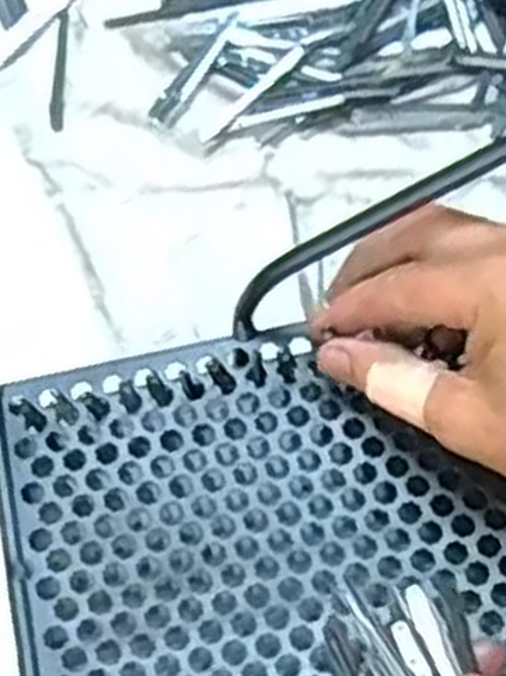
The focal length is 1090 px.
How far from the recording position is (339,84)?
1.748 ft

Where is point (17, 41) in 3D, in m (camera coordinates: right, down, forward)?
(-0.116, -0.145, 0.559)

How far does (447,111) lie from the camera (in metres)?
0.53

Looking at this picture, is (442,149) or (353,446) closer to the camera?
(353,446)

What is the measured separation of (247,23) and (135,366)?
22.1 centimetres

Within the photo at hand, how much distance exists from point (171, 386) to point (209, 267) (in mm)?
112

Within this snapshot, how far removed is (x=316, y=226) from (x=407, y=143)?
0.201ft

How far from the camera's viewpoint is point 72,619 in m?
0.37

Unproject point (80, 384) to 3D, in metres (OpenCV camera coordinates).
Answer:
(-0.064, 0.018, 0.403)

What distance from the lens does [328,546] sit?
375 millimetres

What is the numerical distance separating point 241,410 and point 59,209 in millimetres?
163

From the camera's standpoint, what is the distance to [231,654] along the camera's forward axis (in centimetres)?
36.2

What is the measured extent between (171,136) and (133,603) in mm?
246

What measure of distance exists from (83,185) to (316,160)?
109 millimetres

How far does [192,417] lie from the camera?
1.301 feet

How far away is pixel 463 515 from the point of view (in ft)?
1.23

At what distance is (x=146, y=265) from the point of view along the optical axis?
0.50m

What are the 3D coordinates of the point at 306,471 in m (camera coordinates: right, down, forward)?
(0.019, 0.048, 0.388)

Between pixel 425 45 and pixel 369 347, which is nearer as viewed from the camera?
pixel 369 347

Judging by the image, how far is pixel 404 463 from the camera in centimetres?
38.4
